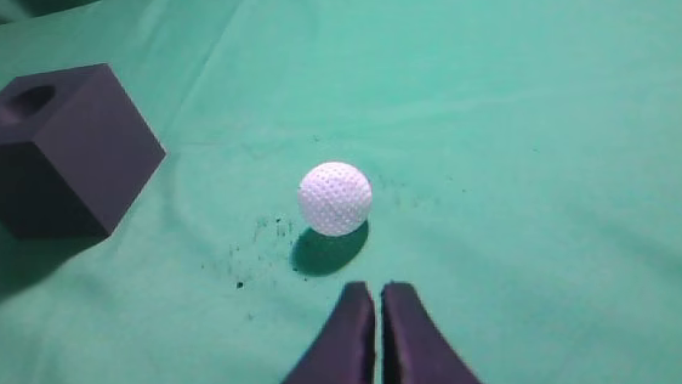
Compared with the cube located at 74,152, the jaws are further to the right in the image.
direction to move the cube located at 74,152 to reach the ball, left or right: right
